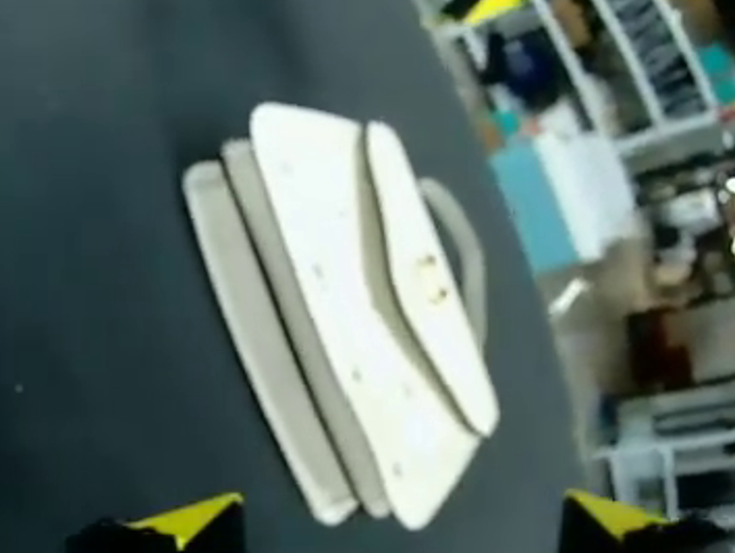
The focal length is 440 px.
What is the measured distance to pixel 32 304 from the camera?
0.460 feet

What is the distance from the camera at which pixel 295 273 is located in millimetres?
176

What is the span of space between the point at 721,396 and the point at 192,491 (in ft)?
11.389

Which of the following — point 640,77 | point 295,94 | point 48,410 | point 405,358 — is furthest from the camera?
point 640,77

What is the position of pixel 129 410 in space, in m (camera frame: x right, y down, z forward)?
(-0.100, 0.052, 0.159)

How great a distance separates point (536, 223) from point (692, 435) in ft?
7.174

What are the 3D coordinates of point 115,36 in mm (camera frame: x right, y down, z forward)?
(-144, -141, 194)

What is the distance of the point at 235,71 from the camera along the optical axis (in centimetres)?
25.5

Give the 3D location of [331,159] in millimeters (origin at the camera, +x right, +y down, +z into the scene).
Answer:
(-18, -57, 208)

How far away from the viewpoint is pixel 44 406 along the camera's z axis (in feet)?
0.434

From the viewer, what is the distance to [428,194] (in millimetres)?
372

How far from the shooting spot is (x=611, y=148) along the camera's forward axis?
147.0 centimetres

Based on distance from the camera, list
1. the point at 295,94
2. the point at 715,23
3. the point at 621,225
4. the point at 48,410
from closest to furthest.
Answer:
the point at 48,410 → the point at 295,94 → the point at 621,225 → the point at 715,23

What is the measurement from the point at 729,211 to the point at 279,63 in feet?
14.466

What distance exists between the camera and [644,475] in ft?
9.589

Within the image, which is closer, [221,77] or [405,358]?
[405,358]

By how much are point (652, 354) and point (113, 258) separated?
15.665 feet

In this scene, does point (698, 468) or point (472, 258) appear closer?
point (472, 258)

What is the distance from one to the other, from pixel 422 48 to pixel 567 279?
315.0 centimetres

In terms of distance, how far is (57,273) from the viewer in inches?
5.96

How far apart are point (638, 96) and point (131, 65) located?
286.4cm

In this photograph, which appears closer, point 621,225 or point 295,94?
point 295,94

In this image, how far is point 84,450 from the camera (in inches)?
5.46
